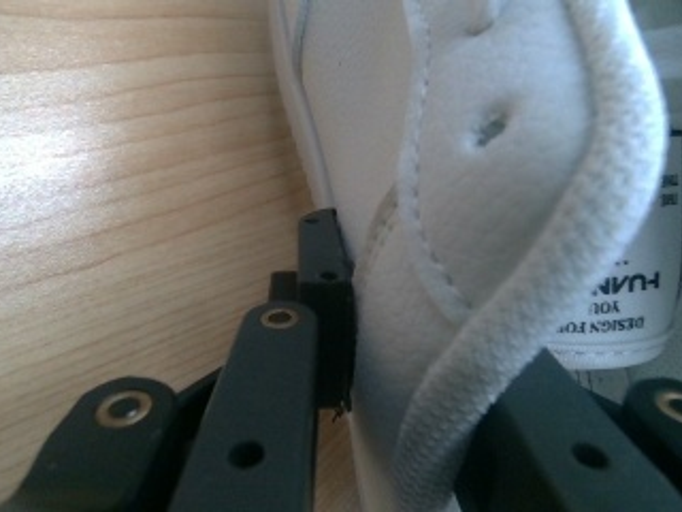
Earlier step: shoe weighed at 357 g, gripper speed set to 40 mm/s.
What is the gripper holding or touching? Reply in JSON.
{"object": "white shoe"}
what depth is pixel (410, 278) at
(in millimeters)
It's roughly 71 mm from the lens.
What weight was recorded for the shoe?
The shoe was recorded as weighing 357 g.
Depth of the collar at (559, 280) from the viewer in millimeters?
The depth is 56 mm.
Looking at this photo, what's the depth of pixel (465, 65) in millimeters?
Its depth is about 67 mm.
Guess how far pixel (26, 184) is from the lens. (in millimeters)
Around 96 mm.
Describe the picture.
A white shoe with stitched seams sits between the fingers of a black gripper, with a light wood-grain surface on the left and upside-down printed text on the right.
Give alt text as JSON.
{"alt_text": "Close-up of a white shoe between black gripper fingers above a light wood-grain surface"}
